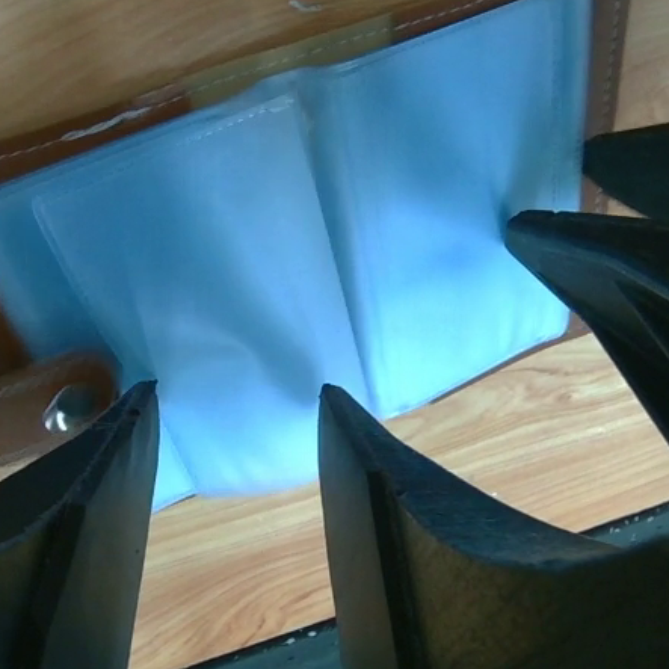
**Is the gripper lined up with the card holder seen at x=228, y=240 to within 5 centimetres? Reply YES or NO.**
YES

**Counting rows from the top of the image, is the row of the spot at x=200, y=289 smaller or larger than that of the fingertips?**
smaller

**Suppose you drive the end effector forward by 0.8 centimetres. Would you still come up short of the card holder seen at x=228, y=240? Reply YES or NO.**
YES

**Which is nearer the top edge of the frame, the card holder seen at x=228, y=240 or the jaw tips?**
the card holder seen at x=228, y=240

